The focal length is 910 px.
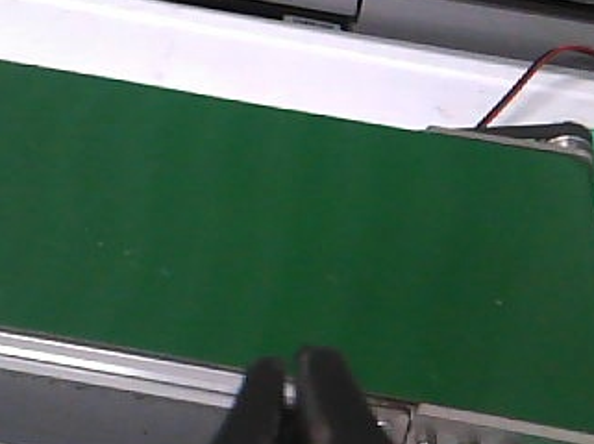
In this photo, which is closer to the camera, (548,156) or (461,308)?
(461,308)

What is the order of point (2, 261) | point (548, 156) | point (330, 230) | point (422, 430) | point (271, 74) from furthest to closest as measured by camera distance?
1. point (271, 74)
2. point (548, 156)
3. point (330, 230)
4. point (2, 261)
5. point (422, 430)

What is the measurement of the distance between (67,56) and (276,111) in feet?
0.611

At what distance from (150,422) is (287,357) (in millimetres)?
65

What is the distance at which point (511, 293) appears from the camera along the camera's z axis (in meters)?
0.350

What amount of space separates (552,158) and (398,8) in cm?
20.8

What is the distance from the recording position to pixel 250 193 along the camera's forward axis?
37.4 cm

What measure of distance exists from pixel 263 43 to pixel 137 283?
27.8 centimetres

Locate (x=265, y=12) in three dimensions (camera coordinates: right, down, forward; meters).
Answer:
(-0.021, -0.139, 0.598)

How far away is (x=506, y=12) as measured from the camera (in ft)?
1.876

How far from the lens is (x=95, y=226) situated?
0.350 meters

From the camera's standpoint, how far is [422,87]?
0.556 metres

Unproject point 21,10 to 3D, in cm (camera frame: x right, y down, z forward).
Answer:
(-17.4, -13.3, 56.7)

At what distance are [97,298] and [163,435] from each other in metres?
0.062

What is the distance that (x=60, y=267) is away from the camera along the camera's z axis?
0.334m

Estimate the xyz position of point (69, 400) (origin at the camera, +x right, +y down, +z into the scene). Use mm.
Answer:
(-91, 71, 369)

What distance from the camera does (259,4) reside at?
0.595 metres

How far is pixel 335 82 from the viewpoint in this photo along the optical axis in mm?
551

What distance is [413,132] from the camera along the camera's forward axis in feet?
1.356

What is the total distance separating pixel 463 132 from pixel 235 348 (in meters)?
0.164

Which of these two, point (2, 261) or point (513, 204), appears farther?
point (513, 204)

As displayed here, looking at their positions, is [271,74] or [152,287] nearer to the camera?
[152,287]

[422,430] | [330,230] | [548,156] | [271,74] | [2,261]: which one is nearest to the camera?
[422,430]
